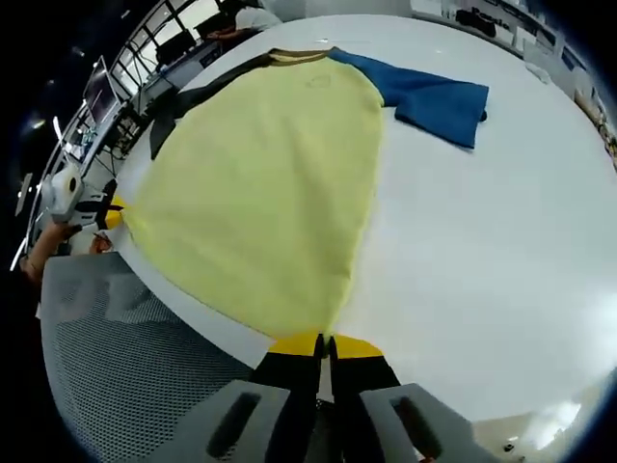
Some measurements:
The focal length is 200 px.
i need the depth for the surface at (229, 319)
Its depth is about 13.8 cm.
Quick one: depth of the surface at (170, 229)?
That's 18.2 cm.
Estimate how far from the lens the surface at (285, 225) is.
Roughly 15.1 cm.
Has the surface at (244, 230) got more than 10 cm of space between it and the camera? (Y/N)
Y
How far off is the surface at (315, 71) from whoever took this picture?
Around 22.5 cm.
Distance of the surface at (302, 172) from the lens?
16.4 cm from the camera.
